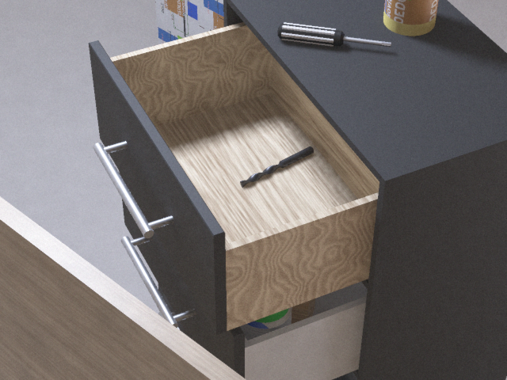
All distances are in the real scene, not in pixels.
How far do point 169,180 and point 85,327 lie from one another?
0.545 feet

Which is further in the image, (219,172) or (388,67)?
(219,172)

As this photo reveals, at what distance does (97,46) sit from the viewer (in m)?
1.209

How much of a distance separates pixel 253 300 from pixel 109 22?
101.75 inches

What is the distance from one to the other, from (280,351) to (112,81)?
34.4 centimetres

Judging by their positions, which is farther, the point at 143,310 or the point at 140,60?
the point at 140,60

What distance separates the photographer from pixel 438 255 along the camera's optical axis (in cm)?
114.7

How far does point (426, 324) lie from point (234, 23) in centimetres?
42.3

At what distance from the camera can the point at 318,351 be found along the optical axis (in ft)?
3.898

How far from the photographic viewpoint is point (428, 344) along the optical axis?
125.3 cm

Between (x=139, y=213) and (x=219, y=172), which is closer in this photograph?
(x=139, y=213)

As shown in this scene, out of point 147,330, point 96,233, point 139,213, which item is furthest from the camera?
point 96,233

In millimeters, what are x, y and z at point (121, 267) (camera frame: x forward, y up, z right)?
(2719, -197, -334)

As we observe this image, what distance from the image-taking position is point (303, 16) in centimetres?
123.6

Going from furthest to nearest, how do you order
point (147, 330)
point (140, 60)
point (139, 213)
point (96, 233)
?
point (96, 233) → point (140, 60) → point (139, 213) → point (147, 330)

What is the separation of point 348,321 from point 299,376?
0.286ft

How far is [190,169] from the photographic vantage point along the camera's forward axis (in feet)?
4.160

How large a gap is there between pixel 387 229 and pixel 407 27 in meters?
0.256

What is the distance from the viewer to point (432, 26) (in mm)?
1212

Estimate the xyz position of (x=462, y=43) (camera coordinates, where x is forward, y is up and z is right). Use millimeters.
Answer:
(1197, 164, 233)

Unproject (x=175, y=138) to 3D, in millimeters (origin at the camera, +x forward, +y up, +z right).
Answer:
(1309, 62, -95)

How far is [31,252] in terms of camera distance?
102.3cm

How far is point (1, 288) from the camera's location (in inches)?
44.46
